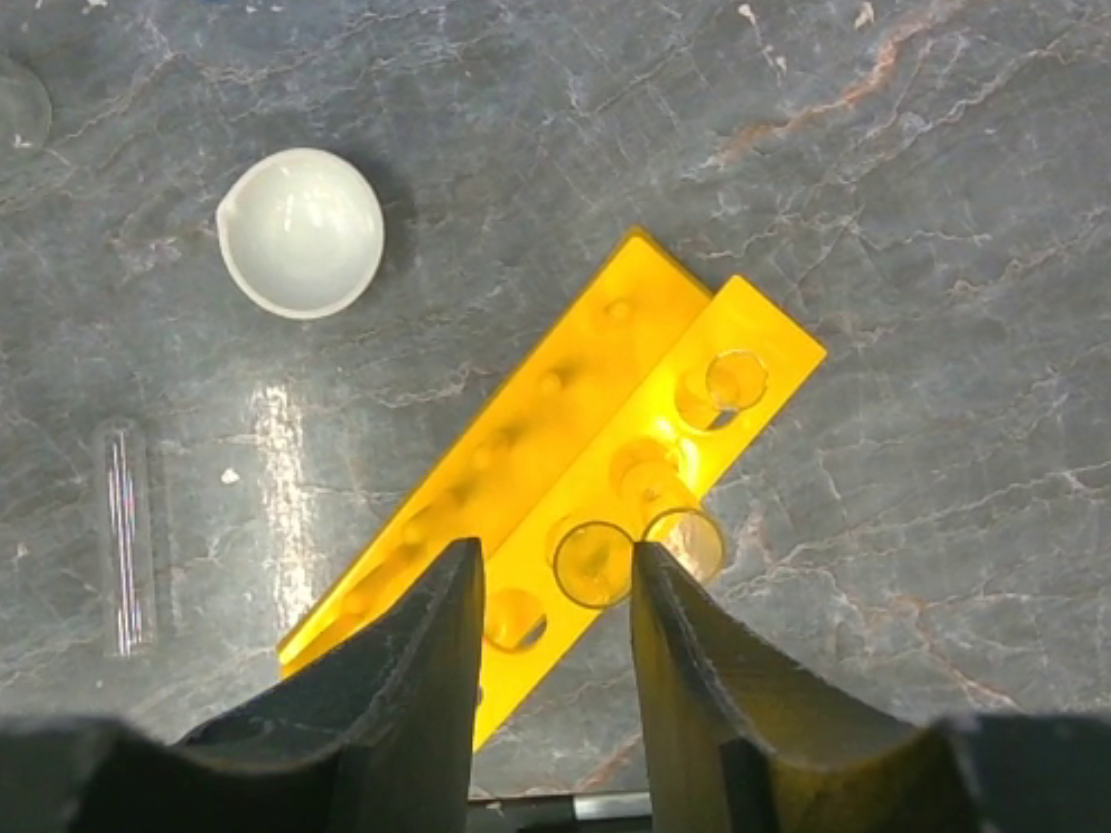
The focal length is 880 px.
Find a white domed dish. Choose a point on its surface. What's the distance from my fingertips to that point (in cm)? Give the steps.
Where the fingertips would meet: pixel (555, 558), depth ≈ 14.9 cm
White domed dish: pixel (303, 229), depth ≈ 34.9 cm
Forward = object depth − fingertip depth = 34.9 − 14.9 = 20.0 cm
Right of the fingertips ≈ -10.3 cm
Down from the fingertips ≈ -10.3 cm
Total distance = √(forward² + right² + down²) = √(20.0² + (-10.3)² + (-10.3)²) = 24.7 cm
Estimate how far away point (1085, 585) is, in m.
0.369
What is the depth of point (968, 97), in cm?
35.4
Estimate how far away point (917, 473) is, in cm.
36.6
